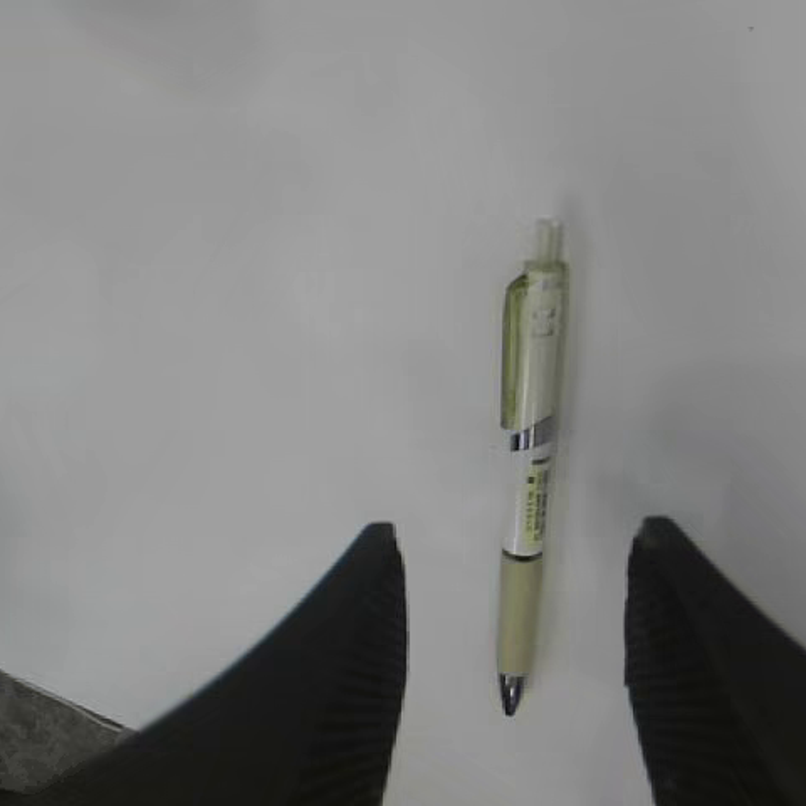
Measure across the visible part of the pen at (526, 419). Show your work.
True size ≈ 14.4 cm
Endpoints: (503, 709), (542, 220)
Apparent size = √((542 − 503)² + (709 − 220)²) = 491 px
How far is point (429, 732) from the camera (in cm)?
26.9
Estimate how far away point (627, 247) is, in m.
0.216
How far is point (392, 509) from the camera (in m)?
0.248
